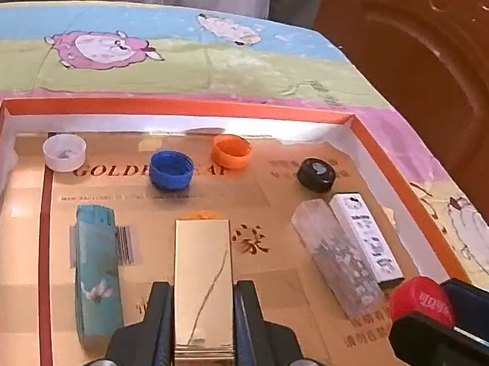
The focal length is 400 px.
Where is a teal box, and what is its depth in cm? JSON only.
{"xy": [98, 303], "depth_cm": 18.5}
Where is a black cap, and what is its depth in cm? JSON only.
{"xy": [314, 174], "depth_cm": 29.6}
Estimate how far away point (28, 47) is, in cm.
39.2
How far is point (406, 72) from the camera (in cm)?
73.5
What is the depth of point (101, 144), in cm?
28.9
